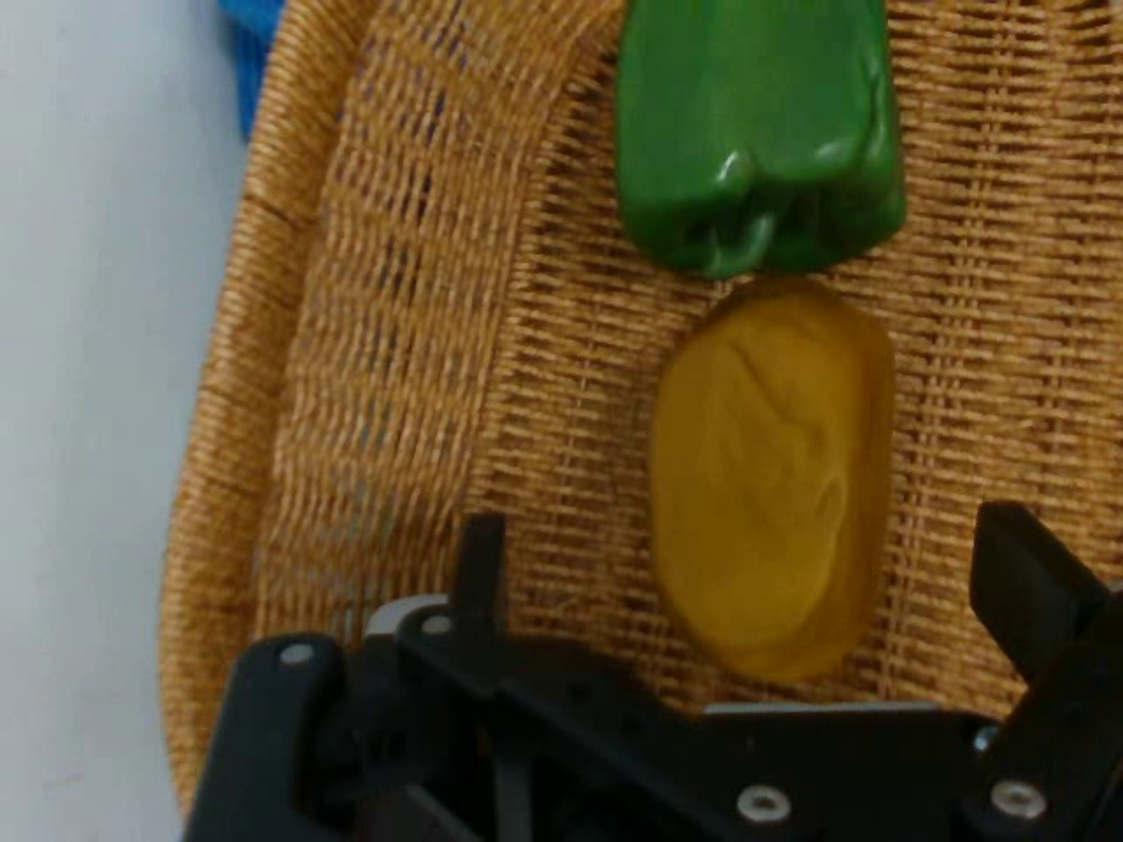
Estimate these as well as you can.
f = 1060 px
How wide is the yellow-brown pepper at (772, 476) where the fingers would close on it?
Measured across, the yellow-brown pepper at (772, 476) comes to 54 millimetres.

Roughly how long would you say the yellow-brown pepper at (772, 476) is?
The span of the yellow-brown pepper at (772, 476) along its longest direction is 87 millimetres.

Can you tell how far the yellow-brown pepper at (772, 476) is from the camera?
The distance between the lens and the yellow-brown pepper at (772, 476) is 218 millimetres.

